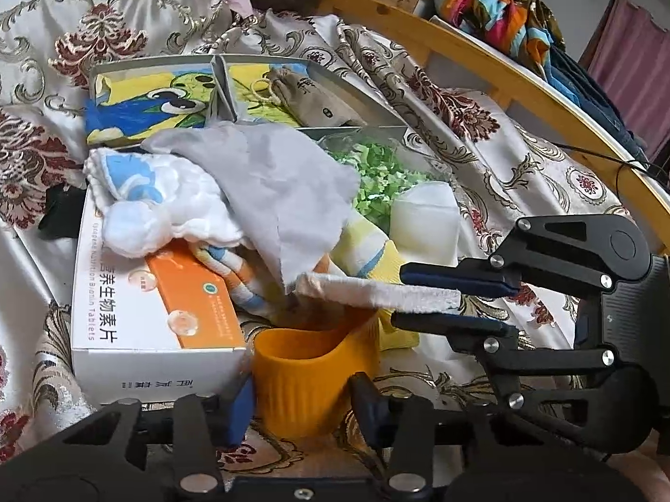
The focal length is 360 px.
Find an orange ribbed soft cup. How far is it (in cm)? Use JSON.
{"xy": [313, 372], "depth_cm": 13.6}
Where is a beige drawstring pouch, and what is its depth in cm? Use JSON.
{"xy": [313, 95], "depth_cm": 38.4}
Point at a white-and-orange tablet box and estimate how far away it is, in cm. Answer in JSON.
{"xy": [156, 300], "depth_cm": 14.9}
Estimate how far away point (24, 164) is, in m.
0.213
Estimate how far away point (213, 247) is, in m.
0.175
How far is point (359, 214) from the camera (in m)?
0.252
